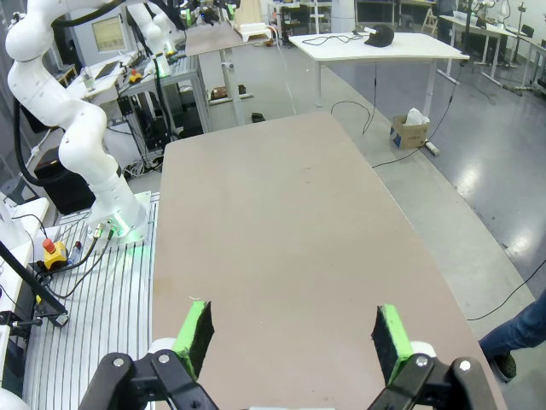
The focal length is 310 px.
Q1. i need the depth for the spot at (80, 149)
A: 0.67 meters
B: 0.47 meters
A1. A

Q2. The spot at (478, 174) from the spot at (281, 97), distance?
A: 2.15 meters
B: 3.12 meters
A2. A

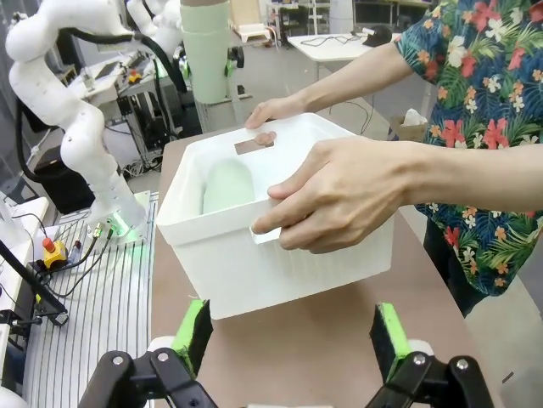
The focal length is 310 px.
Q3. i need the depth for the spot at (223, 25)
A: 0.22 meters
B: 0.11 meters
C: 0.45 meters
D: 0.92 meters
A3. C

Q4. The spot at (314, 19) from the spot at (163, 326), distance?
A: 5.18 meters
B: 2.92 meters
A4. A

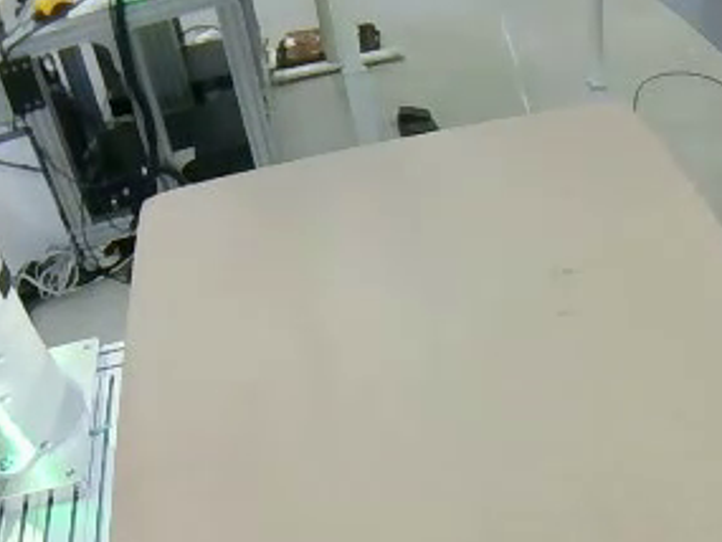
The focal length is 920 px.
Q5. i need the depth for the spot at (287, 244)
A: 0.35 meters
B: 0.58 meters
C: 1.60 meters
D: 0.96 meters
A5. D

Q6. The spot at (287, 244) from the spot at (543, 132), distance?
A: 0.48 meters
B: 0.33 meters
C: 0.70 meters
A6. B

